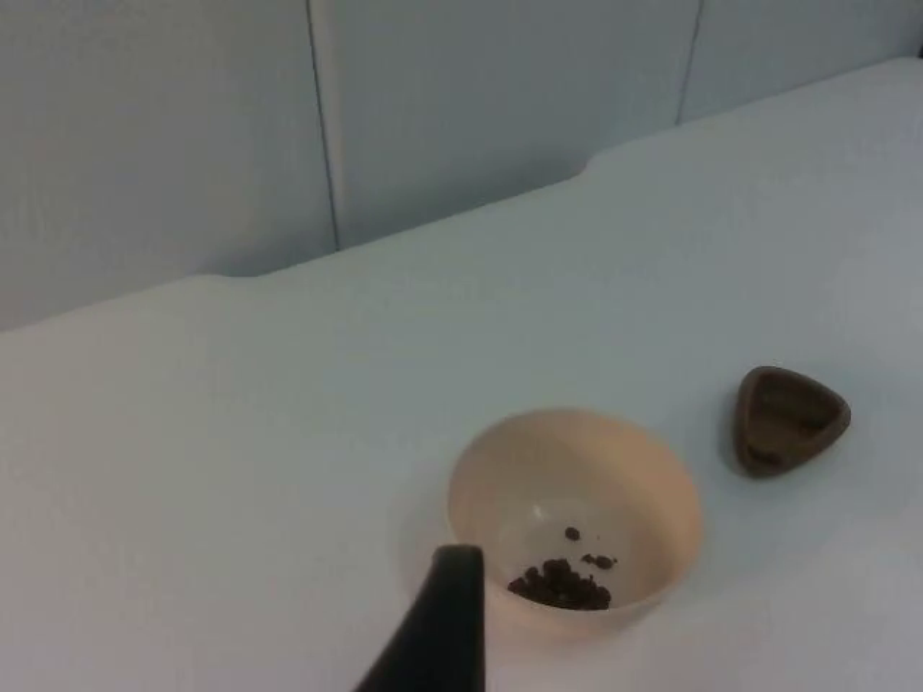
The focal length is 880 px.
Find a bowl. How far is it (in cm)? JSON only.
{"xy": [545, 475], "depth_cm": 57.0}
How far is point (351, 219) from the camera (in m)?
0.811
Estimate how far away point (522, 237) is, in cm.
80.4
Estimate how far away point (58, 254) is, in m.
0.686
